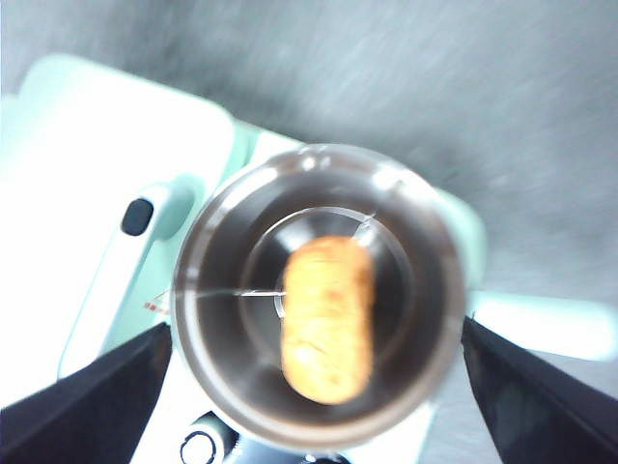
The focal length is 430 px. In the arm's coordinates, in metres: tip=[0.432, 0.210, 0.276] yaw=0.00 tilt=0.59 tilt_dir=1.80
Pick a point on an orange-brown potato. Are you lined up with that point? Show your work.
Orange-brown potato: pixel (327, 317)
Going straight down, the gripper lands at: (345, 328)
Gap right in the picture: about -0.008 m
Gap up in the picture: about 0.005 m
Picture right, in the arm's axes = (cos(yaw), sin(yaw)) = (cos(0.00), sin(0.00)) = (1.000, 0.000)
Picture up, in the arm's axes = (-sin(yaw), cos(yaw)) = (0.000, 1.000)
Move = gap right * picture right + gap up * picture up = -0.008 * (1.000, 0.000) + 0.005 * (0.000, 1.000) = (-0.008, 0.005) m
Target = tip + move = (0.432, 0.210) + (-0.008, 0.005) = (0.424, 0.215) m
Length of the move = sqrt((-0.008)^2 + 0.005^2) = 0.009 m
Lined up (within 0.02 m)? 0.009 < 0.02, so yes
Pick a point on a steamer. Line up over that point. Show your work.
Steamer: pixel (319, 291)
Going straight down, the gripper lands at: (345, 328)
Gap right in the picture: about -0.012 m
Gap up in the picture: about 0.017 m
Picture right, in the arm's axes = (cos(yaw), sin(yaw)) = (cos(0.00), sin(0.00)) = (1.000, 0.000)
Picture up, in the arm's axes = (-sin(yaw), cos(yaw)) = (0.000, 1.000)
Move = gap right * picture right + gap up * picture up = -0.012 * (1.000, 0.000) + 0.017 * (0.000, 1.000) = (-0.012, 0.017) m
Target = tip + move = (0.432, 0.210) + (-0.012, 0.017) = (0.420, 0.227) m
Length of the move = sqrt((-0.012)^2 + 0.017^2) = 0.021 m
Lined up to begin with (within 0.02 m)? 0.021 >= 0.02, so no
